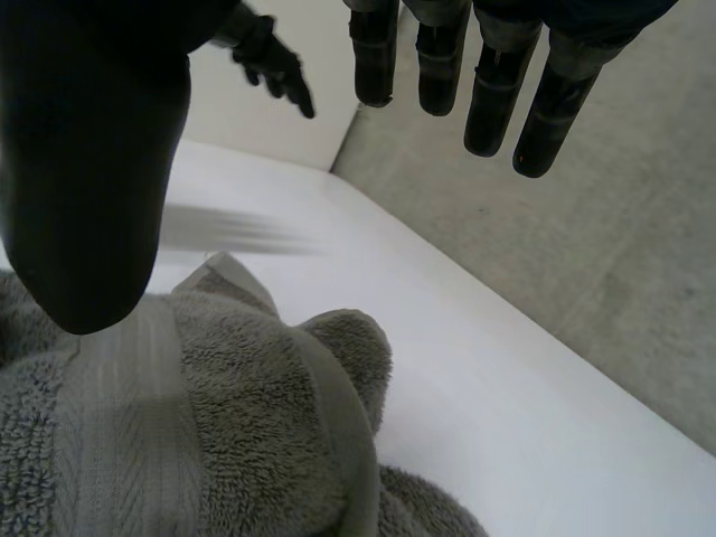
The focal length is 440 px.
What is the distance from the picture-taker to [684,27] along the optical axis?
22.08 inches

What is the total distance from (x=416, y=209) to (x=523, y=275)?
0.237 m

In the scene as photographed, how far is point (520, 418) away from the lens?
403 millimetres

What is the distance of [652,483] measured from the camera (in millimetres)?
407

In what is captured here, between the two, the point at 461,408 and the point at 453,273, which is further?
the point at 453,273

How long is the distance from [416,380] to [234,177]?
42.5cm

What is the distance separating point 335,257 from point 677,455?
1.463ft

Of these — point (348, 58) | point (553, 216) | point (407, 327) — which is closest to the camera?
point (407, 327)

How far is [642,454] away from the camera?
0.449 meters

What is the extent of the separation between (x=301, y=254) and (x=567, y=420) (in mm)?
328

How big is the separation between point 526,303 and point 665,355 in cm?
19.1

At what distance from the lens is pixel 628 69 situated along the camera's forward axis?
0.602 m

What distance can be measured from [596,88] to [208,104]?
1.961 feet

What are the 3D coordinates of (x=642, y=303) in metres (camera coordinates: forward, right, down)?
(0.588, 0.388, 0.052)

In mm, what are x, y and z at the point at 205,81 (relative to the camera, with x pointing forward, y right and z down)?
(702, -238, -294)

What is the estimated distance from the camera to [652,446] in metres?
0.477

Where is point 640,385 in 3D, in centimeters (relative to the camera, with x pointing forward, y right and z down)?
(58.8, 38.6, 16.2)

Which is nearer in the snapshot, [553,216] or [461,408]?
[461,408]

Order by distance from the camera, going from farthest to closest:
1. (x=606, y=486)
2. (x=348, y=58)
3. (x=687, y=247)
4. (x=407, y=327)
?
(x=348, y=58) > (x=687, y=247) > (x=407, y=327) > (x=606, y=486)

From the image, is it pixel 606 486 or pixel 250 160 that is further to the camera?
pixel 250 160

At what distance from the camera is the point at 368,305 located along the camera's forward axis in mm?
466

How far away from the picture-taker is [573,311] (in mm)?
647

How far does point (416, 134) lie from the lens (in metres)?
0.839
